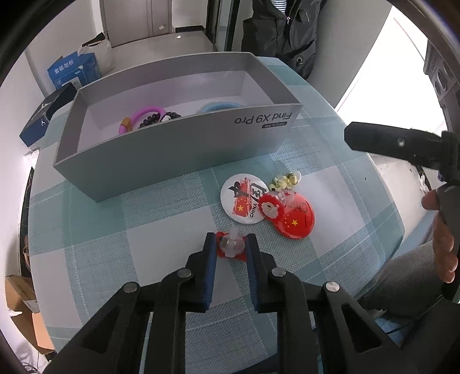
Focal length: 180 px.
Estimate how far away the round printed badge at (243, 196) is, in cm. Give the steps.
True size: about 4.1 cm
Edges: (240, 222), (246, 173)
Apparent size = sqrt((246 - 240)^2 + (222 - 173)^2) = 49 px
Depth = focal length * true size / apparent size = 180 * 4.1 / 49 = 15.1 cm
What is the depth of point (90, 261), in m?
0.104
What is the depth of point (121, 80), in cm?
11.8
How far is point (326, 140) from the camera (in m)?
0.184
